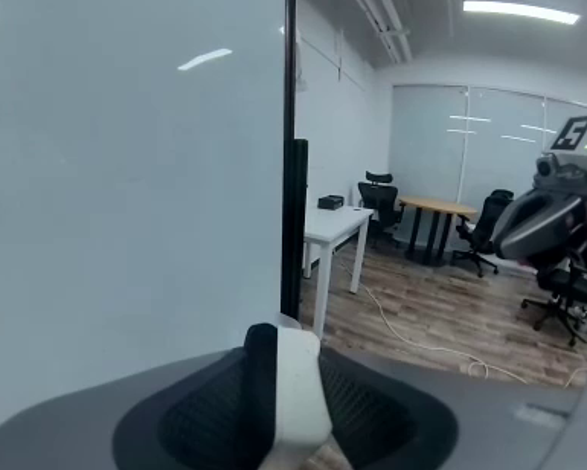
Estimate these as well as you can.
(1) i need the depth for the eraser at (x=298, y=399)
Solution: 0.09 meters
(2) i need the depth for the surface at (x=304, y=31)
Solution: 1.61 meters
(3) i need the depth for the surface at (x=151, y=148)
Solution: 0.14 meters
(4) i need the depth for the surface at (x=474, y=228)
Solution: 2.49 meters
